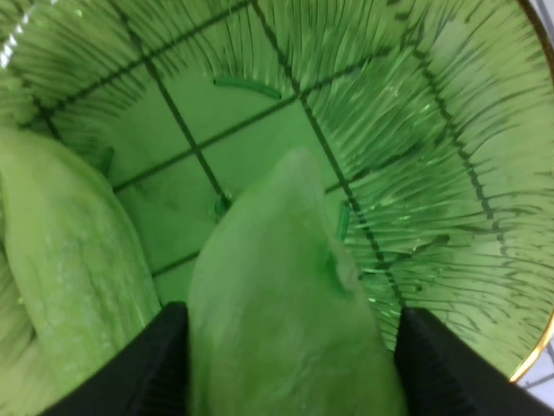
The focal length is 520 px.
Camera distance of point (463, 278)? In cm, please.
21 centimetres
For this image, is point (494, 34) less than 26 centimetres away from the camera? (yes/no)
yes
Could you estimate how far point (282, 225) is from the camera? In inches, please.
4 inches
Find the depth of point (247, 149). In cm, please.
22 centimetres
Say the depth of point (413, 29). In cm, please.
19 centimetres
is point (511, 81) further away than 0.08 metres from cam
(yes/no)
yes
